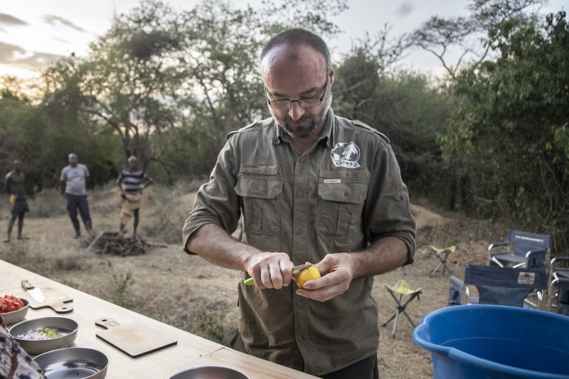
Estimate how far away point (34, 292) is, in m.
2.035
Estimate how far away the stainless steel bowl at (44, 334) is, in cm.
151.3
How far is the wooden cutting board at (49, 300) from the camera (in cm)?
195.0
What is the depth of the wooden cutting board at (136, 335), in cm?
161.1
